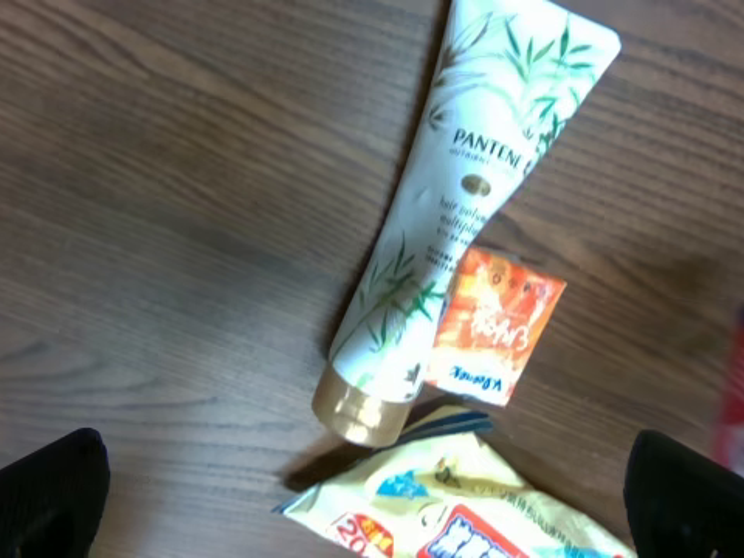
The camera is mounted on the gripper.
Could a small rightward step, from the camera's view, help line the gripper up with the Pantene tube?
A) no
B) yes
B)
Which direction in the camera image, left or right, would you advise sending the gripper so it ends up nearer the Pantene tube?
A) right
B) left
A)
